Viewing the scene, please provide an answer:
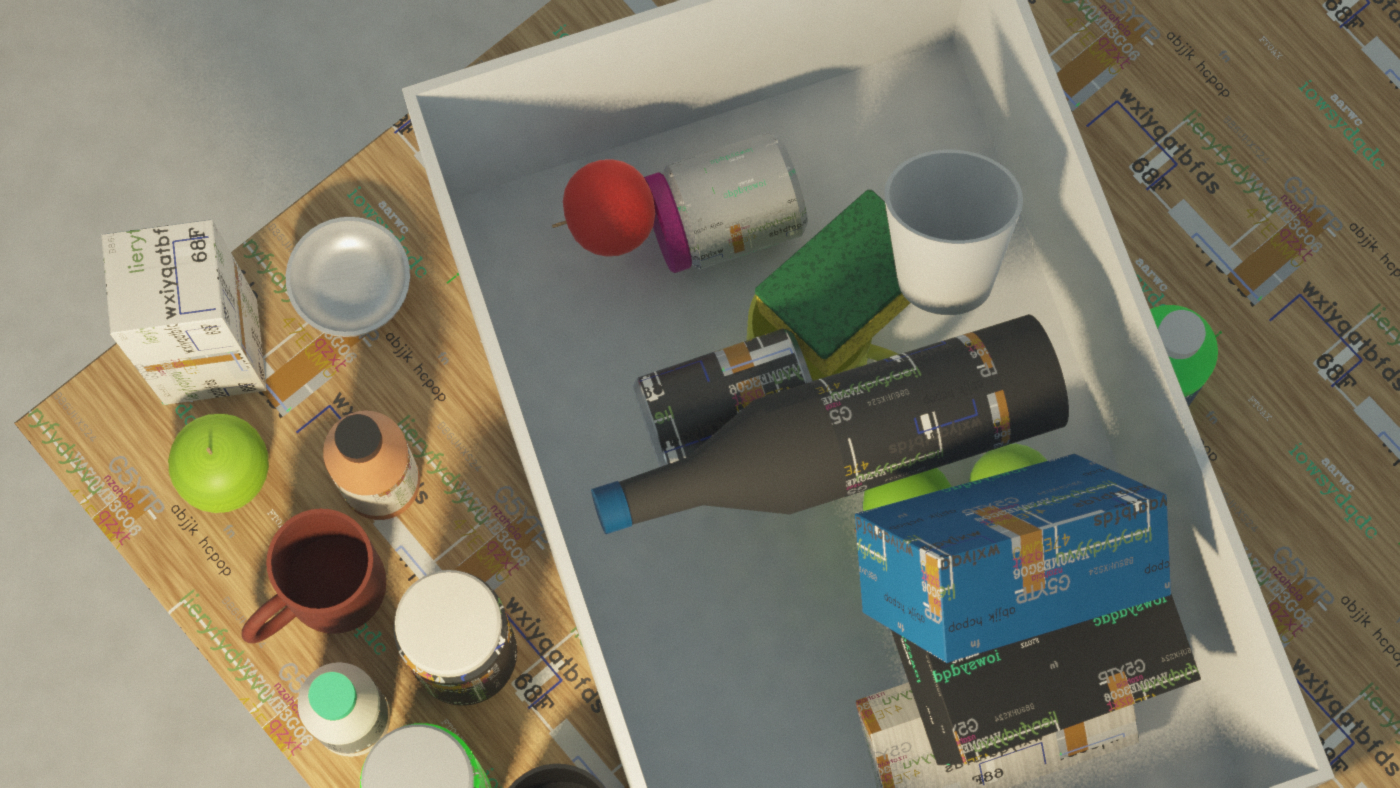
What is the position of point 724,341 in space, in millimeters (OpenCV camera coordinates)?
(17, -37, 1954)

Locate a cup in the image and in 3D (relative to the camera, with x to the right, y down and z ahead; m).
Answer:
(950,212), at (0.163, -0.118, 1.807)

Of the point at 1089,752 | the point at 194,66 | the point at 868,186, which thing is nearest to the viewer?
the point at 1089,752

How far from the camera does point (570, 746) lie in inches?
74.27

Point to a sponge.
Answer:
[837,286]

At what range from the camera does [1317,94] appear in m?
2.003

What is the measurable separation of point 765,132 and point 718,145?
0.035 meters

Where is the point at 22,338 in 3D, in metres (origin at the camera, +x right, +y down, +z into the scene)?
(-0.686, -0.056, 2.802)

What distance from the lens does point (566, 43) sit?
5.835 feet

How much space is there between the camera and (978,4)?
1.894m

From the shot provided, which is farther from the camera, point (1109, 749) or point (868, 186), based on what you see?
point (868, 186)

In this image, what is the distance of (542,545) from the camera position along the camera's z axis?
1921mm

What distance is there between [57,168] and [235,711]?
597 mm

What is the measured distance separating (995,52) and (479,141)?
35.7 centimetres

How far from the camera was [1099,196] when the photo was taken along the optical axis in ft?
5.751

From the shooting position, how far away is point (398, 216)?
6.498ft

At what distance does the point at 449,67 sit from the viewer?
287.4 cm

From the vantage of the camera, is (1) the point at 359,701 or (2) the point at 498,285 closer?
(1) the point at 359,701

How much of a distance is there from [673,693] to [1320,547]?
46.0cm
